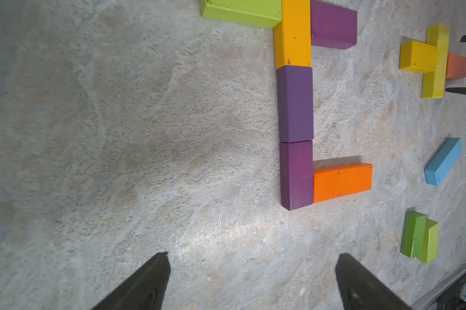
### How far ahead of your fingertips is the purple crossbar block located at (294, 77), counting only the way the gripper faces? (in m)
0.104 m.

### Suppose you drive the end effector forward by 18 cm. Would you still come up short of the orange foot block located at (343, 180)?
No.

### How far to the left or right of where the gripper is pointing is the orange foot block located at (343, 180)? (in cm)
9.2 cm right.

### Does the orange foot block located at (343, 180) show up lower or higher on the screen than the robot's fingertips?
Higher.

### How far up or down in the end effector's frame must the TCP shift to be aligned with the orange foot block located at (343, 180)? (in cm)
2.3 cm down.

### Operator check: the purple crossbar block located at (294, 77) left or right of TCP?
Right.

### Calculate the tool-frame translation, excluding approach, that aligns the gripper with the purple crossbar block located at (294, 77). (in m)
0.033 m right and 0.071 m up.

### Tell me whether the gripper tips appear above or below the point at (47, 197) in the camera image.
Below.

